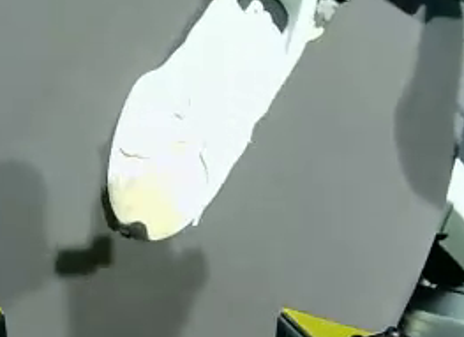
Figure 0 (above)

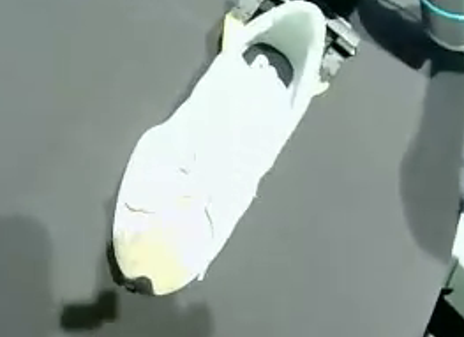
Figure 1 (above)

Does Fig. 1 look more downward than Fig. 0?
No
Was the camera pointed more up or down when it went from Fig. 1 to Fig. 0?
Down
